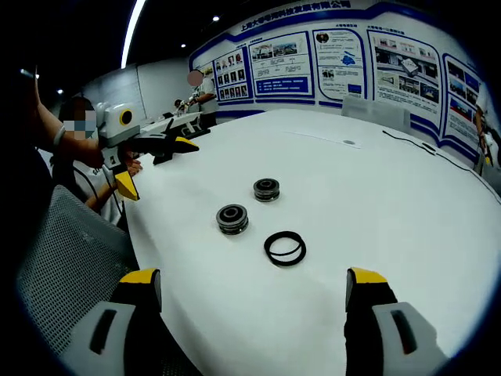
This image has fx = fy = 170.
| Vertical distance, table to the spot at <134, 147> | 11.7 cm |
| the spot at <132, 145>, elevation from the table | 12.2 cm |
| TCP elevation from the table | 3.7 cm |
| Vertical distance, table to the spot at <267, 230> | 0.0 cm |
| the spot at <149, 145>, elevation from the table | 11.1 cm |
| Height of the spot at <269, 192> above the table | 1.6 cm |
